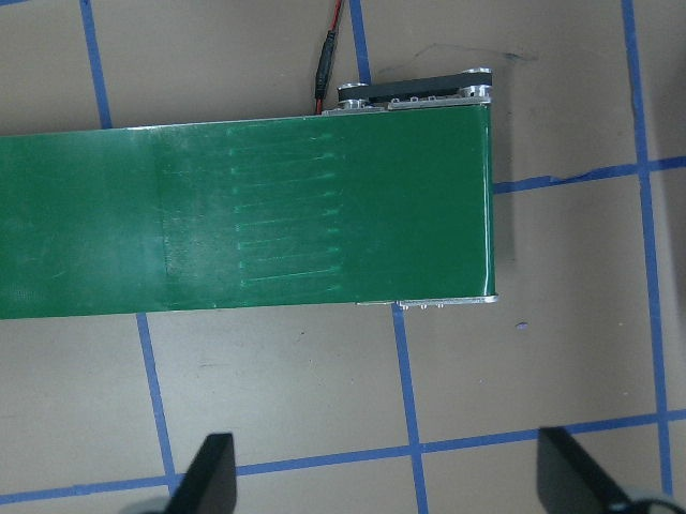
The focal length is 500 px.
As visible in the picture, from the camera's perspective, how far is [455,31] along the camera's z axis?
446 mm

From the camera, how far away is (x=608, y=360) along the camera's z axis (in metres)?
0.475

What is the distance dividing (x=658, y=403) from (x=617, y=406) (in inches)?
1.55

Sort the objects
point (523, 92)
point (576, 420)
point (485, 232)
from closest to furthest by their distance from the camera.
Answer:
point (485, 232) → point (523, 92) → point (576, 420)

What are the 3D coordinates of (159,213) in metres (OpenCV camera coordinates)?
(-0.156, -0.033, 0.407)

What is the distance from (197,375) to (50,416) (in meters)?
0.157

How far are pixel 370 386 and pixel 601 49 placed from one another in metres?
0.378

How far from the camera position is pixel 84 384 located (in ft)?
1.612

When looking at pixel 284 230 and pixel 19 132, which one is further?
pixel 19 132

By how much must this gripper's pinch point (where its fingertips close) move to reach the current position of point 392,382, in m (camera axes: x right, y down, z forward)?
(0.031, 0.066, 0.324)

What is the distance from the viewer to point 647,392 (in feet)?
1.568

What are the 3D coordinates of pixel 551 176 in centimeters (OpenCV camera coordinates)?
(18.7, -7.2, 45.8)

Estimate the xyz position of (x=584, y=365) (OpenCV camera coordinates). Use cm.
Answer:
(22.7, 10.8, 47.7)

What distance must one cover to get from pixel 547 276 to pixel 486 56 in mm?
212

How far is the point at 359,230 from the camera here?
15.84 inches

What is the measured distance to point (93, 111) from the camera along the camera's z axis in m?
0.462

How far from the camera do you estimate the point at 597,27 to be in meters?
0.442

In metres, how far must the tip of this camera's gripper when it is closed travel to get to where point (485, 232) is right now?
0.268

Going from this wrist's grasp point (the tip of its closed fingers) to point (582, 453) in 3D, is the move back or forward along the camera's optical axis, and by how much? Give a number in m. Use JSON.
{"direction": "back", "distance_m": 0.033}

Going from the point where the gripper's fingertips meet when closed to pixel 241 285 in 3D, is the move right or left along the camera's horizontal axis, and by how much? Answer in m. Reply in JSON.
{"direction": "left", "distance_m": 0.100}

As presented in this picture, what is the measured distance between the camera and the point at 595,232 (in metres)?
0.462

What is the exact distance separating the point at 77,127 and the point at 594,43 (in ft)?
1.579

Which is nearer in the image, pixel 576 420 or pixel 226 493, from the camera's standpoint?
pixel 226 493

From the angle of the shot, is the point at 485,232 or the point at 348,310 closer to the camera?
the point at 485,232

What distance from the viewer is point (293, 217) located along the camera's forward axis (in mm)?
404

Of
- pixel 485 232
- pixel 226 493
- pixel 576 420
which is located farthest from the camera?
pixel 576 420

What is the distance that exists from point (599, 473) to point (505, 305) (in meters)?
0.367
